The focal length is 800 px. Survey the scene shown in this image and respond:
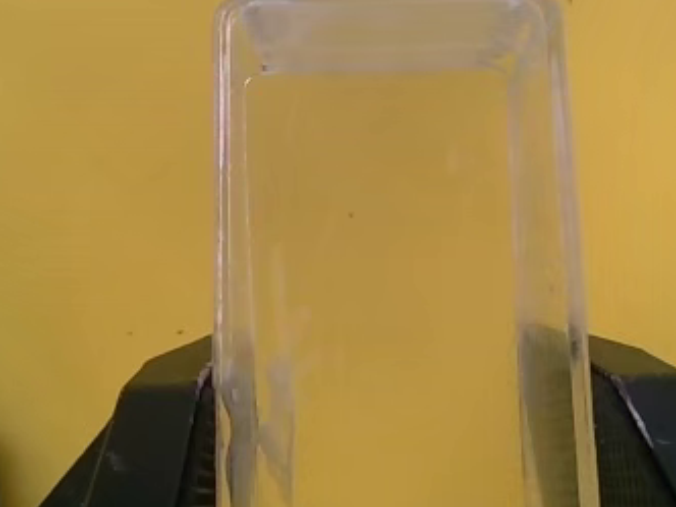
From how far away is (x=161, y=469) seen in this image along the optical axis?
67 millimetres

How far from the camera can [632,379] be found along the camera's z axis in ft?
0.25

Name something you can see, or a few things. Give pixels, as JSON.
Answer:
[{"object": "clear cover", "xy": [398, 396]}]

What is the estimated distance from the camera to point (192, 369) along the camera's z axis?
0.266 ft

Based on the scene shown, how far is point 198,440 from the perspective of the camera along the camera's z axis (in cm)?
7.2

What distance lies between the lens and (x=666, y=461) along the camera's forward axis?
0.221ft

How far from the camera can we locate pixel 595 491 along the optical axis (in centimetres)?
7.8

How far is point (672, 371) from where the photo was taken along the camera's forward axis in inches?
3.10

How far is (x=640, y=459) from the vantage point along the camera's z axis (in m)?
0.07
